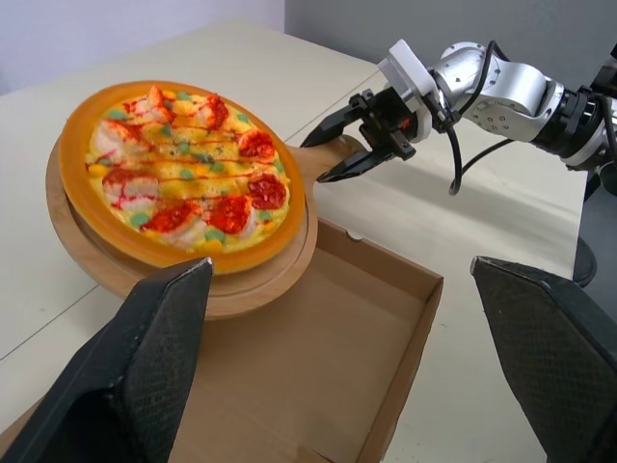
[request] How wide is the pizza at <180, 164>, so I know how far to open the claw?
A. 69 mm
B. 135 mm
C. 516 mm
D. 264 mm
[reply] B
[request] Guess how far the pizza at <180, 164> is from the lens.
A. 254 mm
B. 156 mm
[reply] A
